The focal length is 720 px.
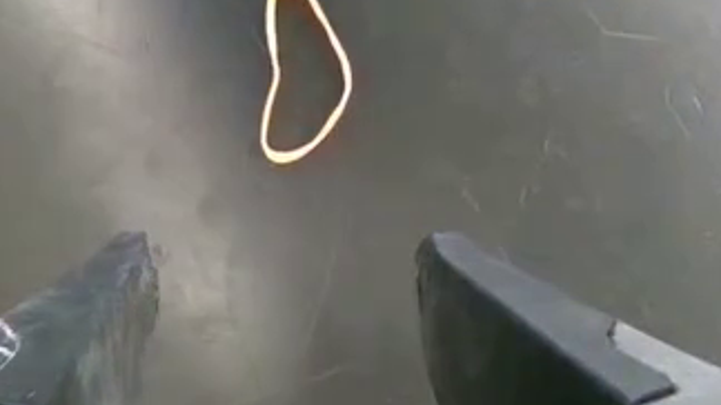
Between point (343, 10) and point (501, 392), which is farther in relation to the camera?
point (343, 10)

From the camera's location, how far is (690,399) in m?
0.067

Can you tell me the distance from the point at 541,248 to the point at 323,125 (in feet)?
0.300

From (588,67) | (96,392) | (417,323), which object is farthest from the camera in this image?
(588,67)

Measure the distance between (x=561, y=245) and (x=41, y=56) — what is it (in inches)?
8.64

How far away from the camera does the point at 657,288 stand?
0.918ft

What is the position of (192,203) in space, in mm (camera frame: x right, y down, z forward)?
(-65, 1, 277)

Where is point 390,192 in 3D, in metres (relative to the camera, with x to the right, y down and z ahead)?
(0.010, -0.004, 0.282)

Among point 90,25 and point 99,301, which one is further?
point 90,25

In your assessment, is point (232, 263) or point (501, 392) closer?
point (501, 392)

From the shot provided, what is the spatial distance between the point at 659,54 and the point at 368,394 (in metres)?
0.170

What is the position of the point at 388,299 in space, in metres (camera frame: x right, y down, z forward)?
(0.009, 0.035, 0.274)

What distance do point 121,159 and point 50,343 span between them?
0.225 meters

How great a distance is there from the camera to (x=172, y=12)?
0.294 metres

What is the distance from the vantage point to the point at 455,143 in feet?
0.942

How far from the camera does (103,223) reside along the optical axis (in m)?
0.274

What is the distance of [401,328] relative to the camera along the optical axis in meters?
0.272

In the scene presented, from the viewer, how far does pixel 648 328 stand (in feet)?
0.909

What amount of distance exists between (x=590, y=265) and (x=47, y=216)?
20.4 cm

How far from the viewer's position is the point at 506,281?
0.300 ft

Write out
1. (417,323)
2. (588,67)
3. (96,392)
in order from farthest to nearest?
(588,67) → (417,323) → (96,392)

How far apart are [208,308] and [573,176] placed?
0.144 m

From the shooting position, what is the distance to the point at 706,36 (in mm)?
301
